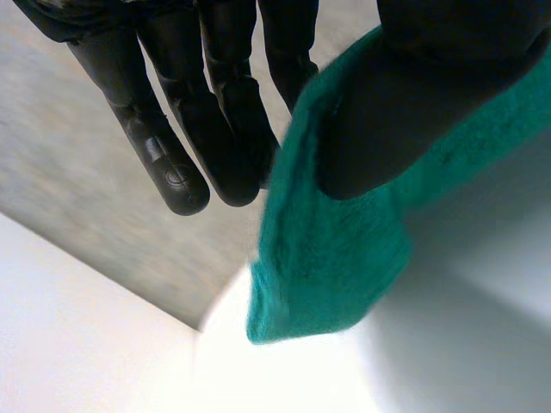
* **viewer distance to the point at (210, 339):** 56 centimetres
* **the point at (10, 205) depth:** 55 centimetres
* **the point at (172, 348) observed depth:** 55 centimetres
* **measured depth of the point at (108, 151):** 56 centimetres
